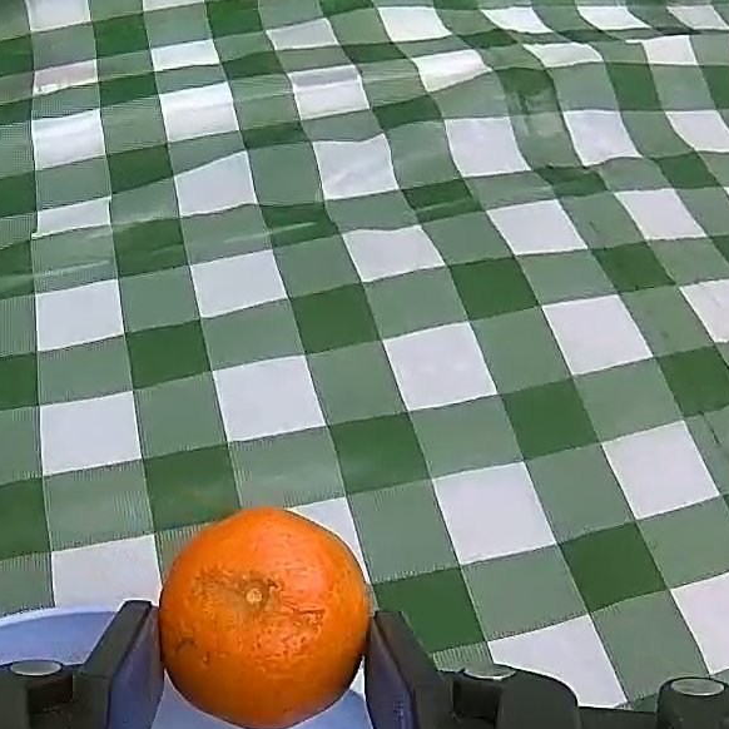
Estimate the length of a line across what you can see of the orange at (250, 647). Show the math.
True span ≈ 3.3 cm
Opposite edges: (220, 719), (306, 519)
Span in pixels = √((306 - 220)² + (719 - 519)²) = 218 px
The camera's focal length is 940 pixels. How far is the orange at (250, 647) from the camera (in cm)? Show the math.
Depth = focal length × true span / span in pixels = 940 × 3.3 / 218 = 14.2 cm
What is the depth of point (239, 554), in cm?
13.9
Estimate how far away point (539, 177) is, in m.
0.389
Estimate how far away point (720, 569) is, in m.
0.268
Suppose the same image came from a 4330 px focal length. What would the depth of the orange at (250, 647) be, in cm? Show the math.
Depth = focal length × true span / span in pixels = 4330 × 3.3 / 218 = 65.5 cm
